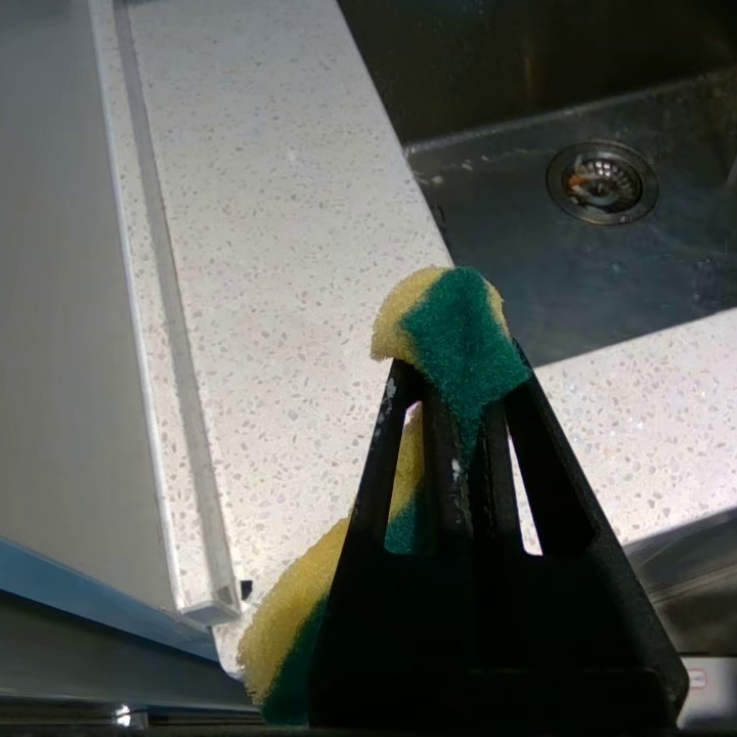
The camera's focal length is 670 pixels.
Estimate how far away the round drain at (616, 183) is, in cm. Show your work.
Actual size ≈ 11.5 cm
Edge pixels: (547, 183), (657, 183)
Size in pixels = 657 − 547 = 110 px
Distance = focal length × actual size / size in pixels = 670 × 11.5 / 110 = 70.0 cm
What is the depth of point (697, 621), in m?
1.04
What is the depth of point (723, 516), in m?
0.30
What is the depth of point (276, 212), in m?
0.41
